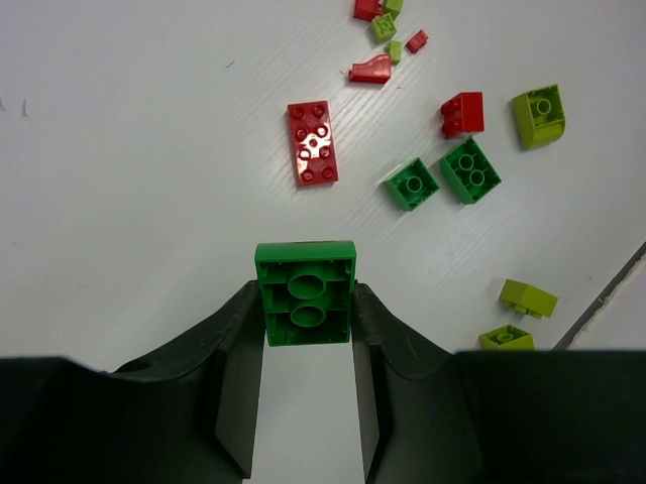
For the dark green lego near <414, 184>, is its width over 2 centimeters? Yes.
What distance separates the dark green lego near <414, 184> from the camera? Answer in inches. 12.9 inches.
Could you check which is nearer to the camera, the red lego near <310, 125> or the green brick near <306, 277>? The green brick.
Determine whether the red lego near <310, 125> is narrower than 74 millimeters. Yes.
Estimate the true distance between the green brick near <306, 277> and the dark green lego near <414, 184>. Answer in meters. 0.212 meters.
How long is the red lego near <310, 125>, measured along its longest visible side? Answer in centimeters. 6.3 centimeters.
